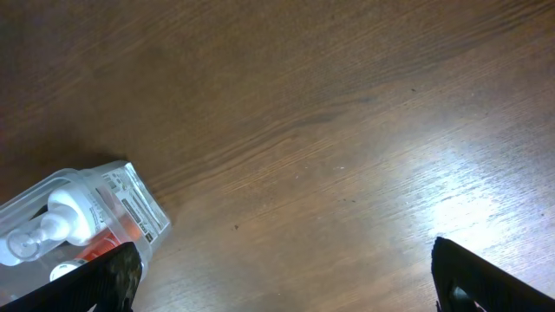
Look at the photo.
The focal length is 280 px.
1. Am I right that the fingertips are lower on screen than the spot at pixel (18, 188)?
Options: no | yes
yes
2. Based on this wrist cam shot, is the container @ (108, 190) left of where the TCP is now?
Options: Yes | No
Yes
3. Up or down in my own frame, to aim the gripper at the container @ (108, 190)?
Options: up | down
down
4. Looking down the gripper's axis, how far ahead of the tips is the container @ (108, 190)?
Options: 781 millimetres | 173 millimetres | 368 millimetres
173 millimetres
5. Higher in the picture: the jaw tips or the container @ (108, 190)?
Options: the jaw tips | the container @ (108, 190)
the container @ (108, 190)
